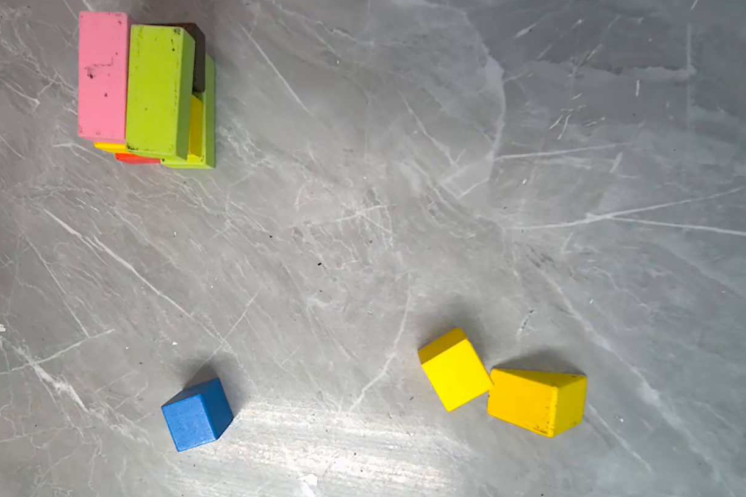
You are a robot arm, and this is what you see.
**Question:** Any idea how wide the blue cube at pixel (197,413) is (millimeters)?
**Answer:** roughly 40 millimetres

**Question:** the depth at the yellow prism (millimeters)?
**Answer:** roughly 233 millimetres

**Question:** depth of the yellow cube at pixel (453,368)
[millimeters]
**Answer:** roughly 229 millimetres

